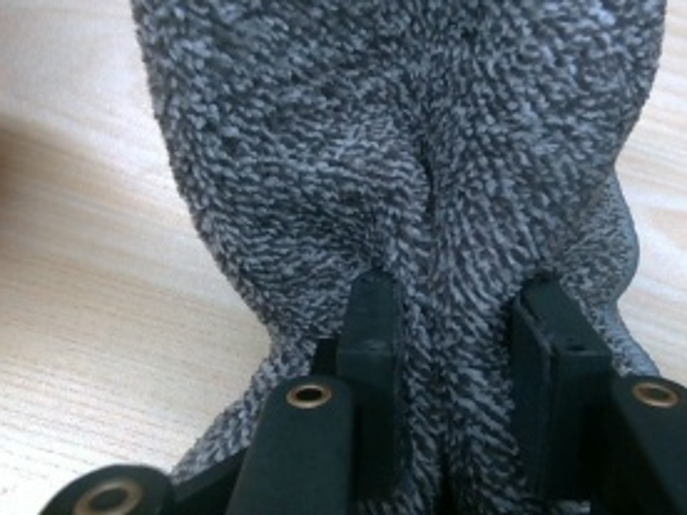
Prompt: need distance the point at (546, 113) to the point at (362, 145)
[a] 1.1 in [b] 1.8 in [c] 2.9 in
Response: [a]

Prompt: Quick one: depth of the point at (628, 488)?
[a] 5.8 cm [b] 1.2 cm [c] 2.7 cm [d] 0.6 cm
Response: [a]

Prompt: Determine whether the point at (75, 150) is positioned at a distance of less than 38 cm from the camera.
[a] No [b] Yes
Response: [b]

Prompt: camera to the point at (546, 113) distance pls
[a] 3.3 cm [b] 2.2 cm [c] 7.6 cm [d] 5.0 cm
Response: [c]

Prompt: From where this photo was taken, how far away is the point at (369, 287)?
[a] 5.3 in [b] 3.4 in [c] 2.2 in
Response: [b]

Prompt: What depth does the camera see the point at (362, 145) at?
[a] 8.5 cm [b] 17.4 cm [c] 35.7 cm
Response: [a]

